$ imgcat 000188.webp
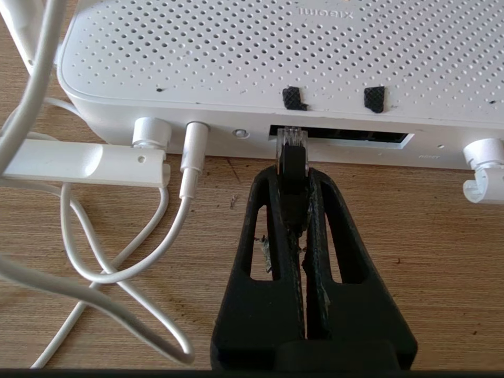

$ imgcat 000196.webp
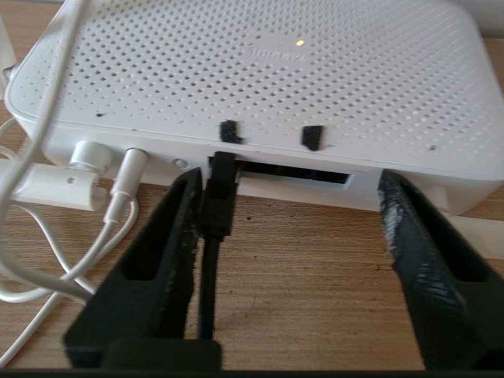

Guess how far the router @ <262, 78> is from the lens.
118 millimeters.

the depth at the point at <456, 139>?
111 millimeters.

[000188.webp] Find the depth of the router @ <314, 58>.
126 millimeters.

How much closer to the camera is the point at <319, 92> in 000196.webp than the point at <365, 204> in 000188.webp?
25 millimeters.

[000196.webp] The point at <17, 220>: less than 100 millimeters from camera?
No.

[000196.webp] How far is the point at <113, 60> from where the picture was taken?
119 millimeters.

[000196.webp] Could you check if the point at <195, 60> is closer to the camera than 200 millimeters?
Yes.

